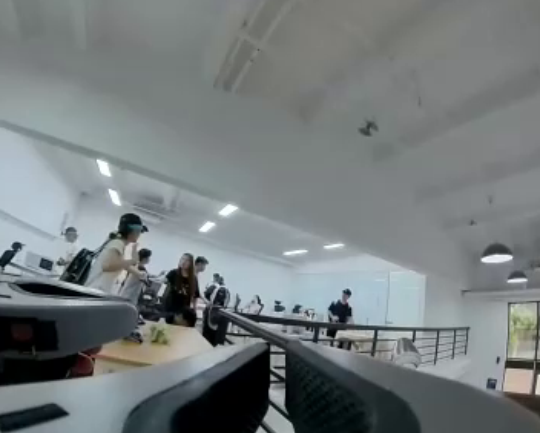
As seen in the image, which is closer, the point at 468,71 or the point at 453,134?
the point at 468,71

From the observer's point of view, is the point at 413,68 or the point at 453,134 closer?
the point at 413,68

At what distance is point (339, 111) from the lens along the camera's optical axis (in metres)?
2.879

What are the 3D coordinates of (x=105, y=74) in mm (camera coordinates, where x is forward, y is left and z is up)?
(2099, 1847, 1616)

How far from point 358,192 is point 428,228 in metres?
2.217

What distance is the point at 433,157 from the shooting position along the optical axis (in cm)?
311.8

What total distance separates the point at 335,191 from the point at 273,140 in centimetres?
114.6

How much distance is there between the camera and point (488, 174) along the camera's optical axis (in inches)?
114.65

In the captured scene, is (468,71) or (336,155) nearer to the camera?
(468,71)

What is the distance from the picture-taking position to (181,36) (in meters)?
2.059

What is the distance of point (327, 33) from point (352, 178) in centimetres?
207.3

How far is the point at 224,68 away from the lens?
2341 mm

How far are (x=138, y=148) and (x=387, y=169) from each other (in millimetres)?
3665

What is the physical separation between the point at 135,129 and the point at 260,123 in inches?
57.24

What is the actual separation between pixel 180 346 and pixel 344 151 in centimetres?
327.1

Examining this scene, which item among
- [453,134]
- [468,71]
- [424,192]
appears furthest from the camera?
[424,192]

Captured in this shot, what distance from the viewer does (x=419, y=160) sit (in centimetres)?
327.7

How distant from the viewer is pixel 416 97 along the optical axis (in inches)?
93.75

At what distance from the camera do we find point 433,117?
2549 millimetres

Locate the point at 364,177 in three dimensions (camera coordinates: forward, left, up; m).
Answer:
(3.567, -1.518, 0.645)

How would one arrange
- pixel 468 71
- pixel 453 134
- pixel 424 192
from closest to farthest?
pixel 468 71 → pixel 453 134 → pixel 424 192

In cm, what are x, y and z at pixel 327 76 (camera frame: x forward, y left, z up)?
(243.4, -65.1, 163.0)

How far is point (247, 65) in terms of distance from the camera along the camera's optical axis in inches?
87.27
